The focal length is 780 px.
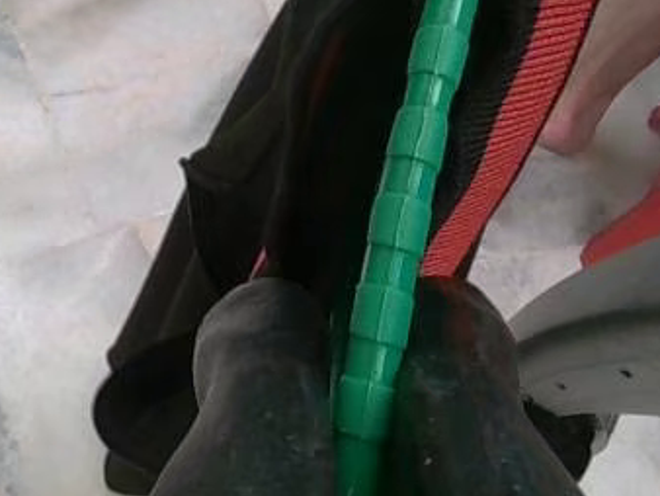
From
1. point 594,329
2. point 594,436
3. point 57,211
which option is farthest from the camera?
point 57,211

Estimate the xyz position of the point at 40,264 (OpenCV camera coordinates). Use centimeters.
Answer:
(-30.5, 1.8, 80.9)

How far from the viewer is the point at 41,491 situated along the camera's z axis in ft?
2.321

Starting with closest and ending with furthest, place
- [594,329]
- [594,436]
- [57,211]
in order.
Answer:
[594,329] → [594,436] → [57,211]

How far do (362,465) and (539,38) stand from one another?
4.9cm

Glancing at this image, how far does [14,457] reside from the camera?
28.14 inches

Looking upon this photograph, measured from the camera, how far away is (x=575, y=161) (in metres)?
1.073

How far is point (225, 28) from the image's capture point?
1013 millimetres

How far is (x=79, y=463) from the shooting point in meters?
0.728

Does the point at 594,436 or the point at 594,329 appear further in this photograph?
the point at 594,436

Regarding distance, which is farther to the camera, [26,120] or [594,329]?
[26,120]

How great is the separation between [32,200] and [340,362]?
82.8 centimetres

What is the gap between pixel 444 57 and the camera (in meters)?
0.081

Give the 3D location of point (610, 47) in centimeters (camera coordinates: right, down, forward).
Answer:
(29.8, -21.2, 85.7)

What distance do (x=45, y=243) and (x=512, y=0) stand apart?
2.643 ft

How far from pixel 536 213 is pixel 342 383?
3.210 ft

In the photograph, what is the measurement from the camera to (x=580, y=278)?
0.412 m

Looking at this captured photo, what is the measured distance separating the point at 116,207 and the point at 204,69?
22.6cm

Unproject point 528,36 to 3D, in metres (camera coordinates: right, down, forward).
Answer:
(0.021, -0.022, 0.085)

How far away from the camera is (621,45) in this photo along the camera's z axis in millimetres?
851

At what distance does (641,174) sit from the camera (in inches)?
43.07
